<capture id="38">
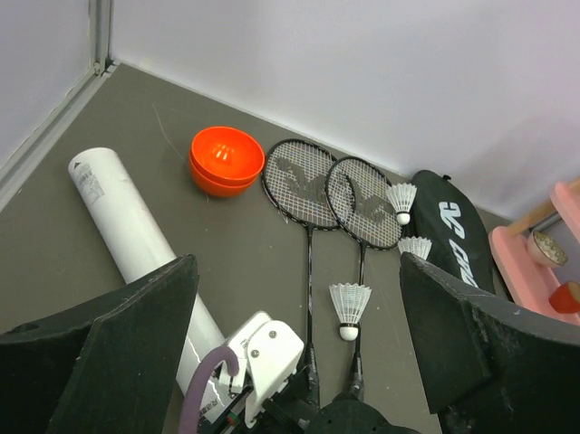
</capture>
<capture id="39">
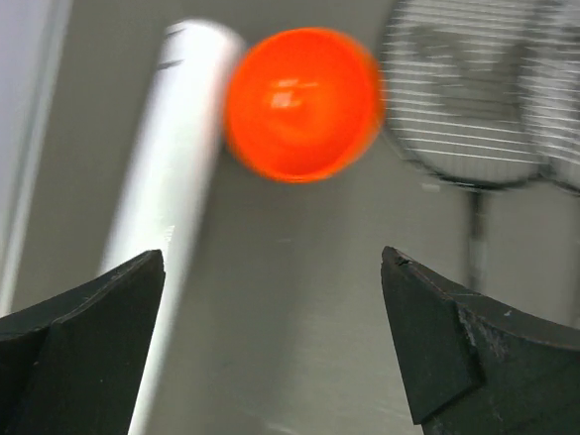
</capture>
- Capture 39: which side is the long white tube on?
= left
